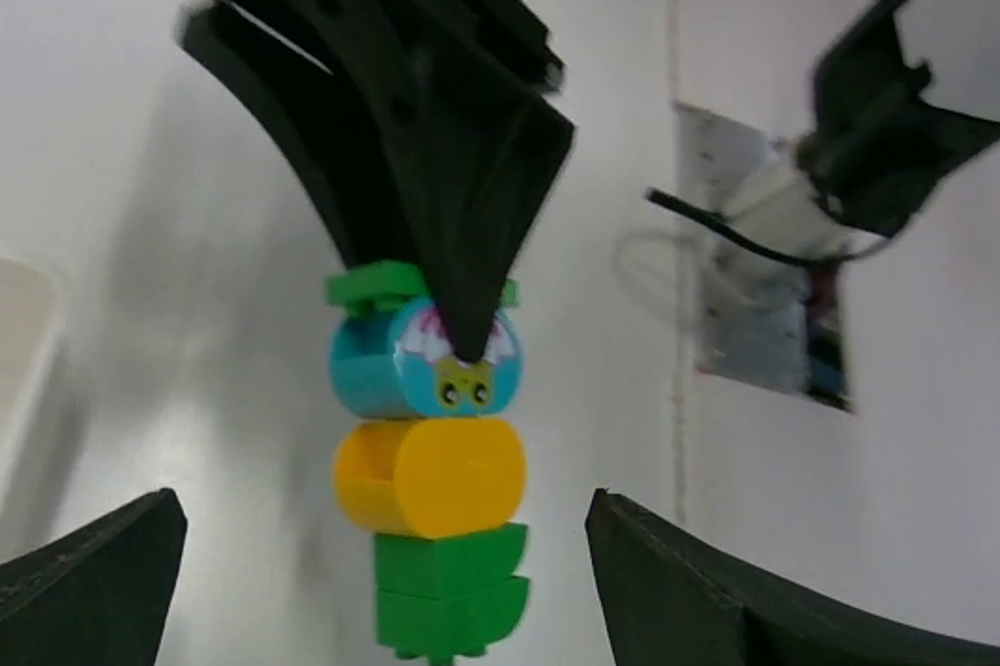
- Assess: is the yellow rounded brick at pixel (435, 477) narrow enough for a finger spread of 1.6cm?
a. No
b. Yes
- a.
- Is the green brick at pixel (459, 565) over 0.84cm across?
a. Yes
b. No
- a.
- Tell me the move, in the camera's own directions (left/right, up/down, forward/back), that brings the green brick at pixel (459, 565) to where the yellow rounded brick at pixel (435, 477) is.
a. left by 0.8cm, up by 2.9cm and back by 0.5cm
b. left by 0.8cm, down by 2.9cm and back by 0.5cm
- a.
